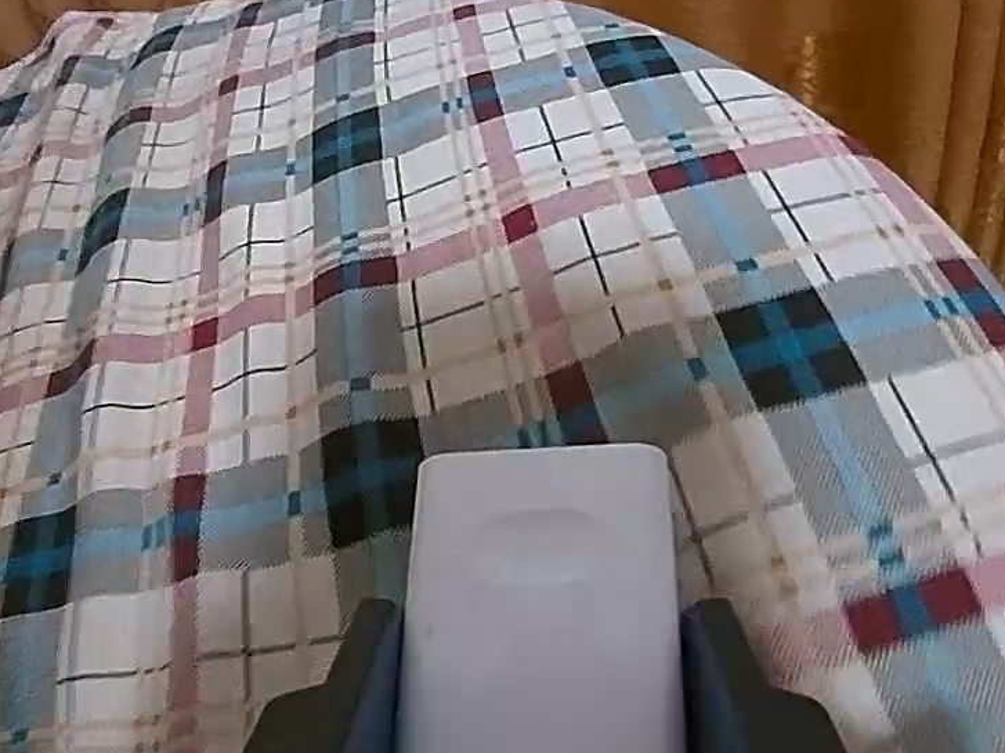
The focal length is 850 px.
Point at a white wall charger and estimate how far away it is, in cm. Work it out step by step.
Pixel: (539, 627)
Endpoints: (399, 674), (681, 669)
Size in pixels = sqrt((681 - 399)^2 + (674 - 669)^2) = 282 px
True size ≈ 3.7 cm
Depth = focal length * true size / size in pixels = 850 * 3.7 / 282 = 11.2 cm
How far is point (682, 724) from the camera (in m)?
0.100
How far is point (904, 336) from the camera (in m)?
0.146
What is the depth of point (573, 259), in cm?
17.6
